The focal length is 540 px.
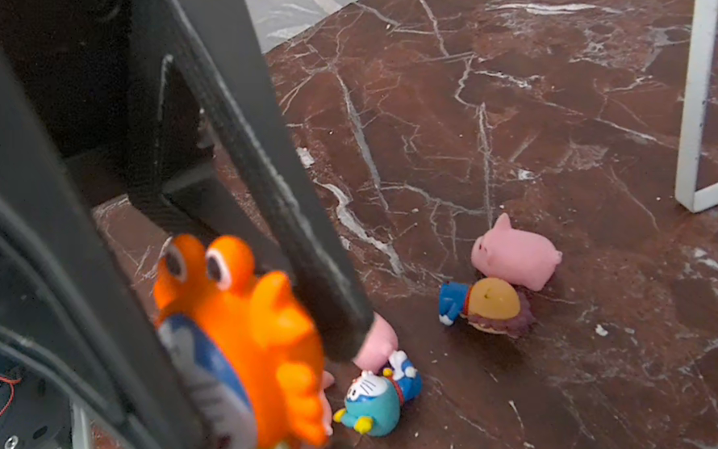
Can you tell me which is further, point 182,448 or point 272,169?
point 272,169

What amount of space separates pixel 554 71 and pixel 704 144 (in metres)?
0.130

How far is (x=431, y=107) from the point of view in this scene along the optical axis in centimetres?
50.6

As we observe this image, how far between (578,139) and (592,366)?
0.174m

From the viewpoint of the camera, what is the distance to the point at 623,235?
375mm

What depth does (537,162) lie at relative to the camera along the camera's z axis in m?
0.432

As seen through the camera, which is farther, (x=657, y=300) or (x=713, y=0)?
(x=657, y=300)

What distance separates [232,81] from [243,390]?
0.048 m

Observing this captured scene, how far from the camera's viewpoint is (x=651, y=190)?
0.394 metres

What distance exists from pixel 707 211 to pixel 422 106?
0.722ft

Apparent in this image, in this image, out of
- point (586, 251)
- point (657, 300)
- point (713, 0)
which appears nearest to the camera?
point (713, 0)

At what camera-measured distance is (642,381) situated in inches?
12.46

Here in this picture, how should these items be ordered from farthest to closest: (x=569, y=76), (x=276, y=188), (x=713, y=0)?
(x=569, y=76), (x=713, y=0), (x=276, y=188)

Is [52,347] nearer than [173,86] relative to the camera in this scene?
Yes

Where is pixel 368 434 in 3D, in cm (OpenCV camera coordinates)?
(0.0, 10.5, 32.2)

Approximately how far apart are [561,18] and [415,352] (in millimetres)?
361

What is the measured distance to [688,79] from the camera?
31.9 centimetres

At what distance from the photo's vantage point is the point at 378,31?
0.623 meters

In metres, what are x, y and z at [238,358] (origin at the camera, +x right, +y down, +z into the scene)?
(-0.018, 0.018, 0.079)

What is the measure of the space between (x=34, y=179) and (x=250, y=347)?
0.038m

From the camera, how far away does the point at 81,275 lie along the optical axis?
69 mm

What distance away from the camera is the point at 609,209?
390 millimetres

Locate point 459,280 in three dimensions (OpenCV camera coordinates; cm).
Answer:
(5.8, 3.1, 37.6)
